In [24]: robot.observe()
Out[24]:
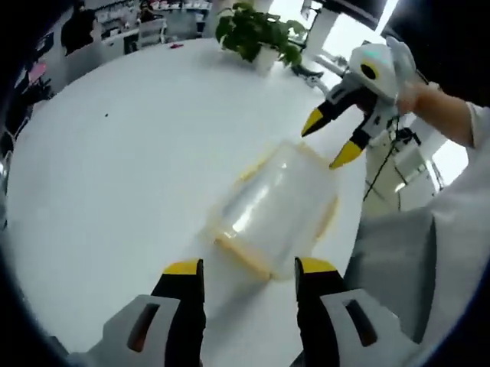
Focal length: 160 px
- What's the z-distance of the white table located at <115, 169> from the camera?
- Roughly 7.9 inches.
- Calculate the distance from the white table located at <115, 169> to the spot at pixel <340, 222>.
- Roughly 16.5 inches in a straight line.
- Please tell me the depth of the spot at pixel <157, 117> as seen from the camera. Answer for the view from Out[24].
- It's roughly 11.0 inches from the lens.
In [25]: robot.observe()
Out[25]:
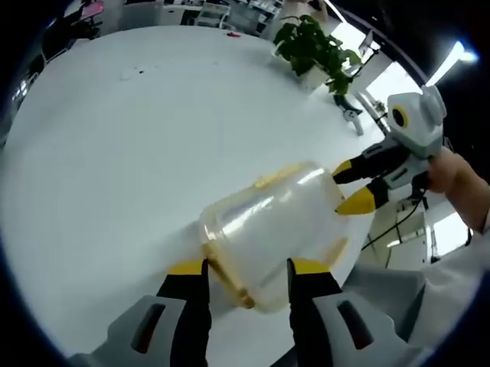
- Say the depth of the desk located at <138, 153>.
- I'd estimate 7.1 inches.
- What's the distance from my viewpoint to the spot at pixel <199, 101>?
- I'd estimate 10.5 inches.
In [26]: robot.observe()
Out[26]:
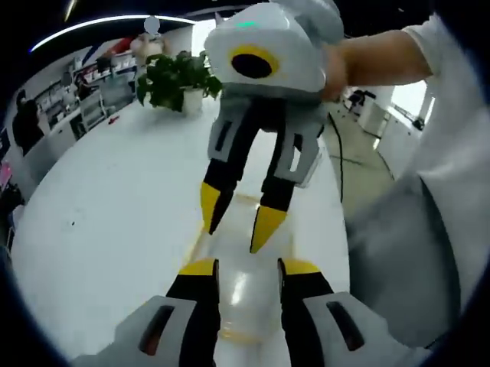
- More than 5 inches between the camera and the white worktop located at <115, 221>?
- Yes.
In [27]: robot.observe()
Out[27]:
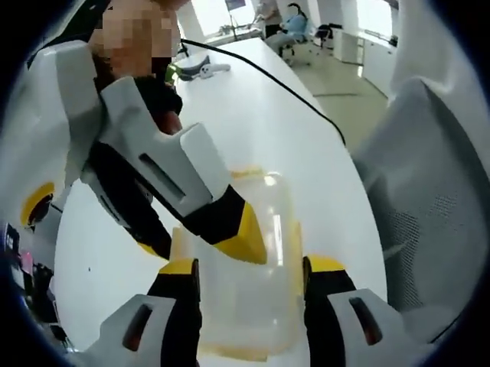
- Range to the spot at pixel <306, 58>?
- The camera is 95.2 inches from the spot at pixel <306, 58>.
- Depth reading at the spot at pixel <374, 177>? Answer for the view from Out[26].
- The camera is 66.1 inches from the spot at pixel <374, 177>.
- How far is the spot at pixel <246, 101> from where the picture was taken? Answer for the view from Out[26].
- It's 4.7 inches away.
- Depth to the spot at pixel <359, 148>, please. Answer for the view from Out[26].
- Approximately 84.3 inches.
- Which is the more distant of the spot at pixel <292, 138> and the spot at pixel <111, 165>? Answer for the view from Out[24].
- the spot at pixel <292, 138>
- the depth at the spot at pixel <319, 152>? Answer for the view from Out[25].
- Maybe 14.1 inches.
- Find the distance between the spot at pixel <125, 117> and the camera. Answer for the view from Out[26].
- Looks like 24.8 inches.
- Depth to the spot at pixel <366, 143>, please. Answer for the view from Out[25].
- Close to 24.8 inches.
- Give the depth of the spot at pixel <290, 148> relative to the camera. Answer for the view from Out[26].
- Maybe 4.4 inches.
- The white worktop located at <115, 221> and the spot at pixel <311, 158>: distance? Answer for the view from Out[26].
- 14.1 inches or so.
